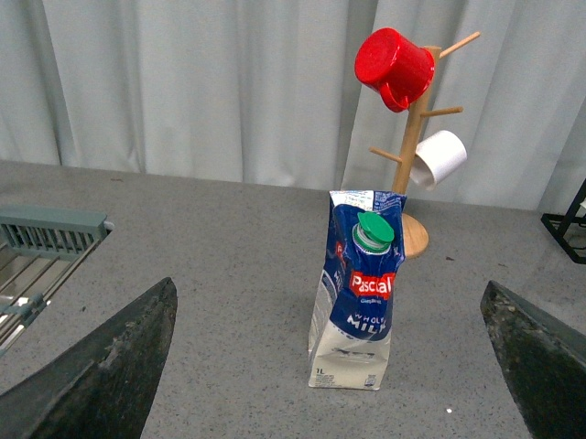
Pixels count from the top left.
The camera sees the spot at pixel (419, 365) at a depth of 41 cm.
The straight-line distance between the spot at pixel (24, 254) and the red cup located at (395, 67) is 65 cm.
A straight line from the spot at pixel (334, 144) to the spot at pixel (546, 333) would be 63 cm long.
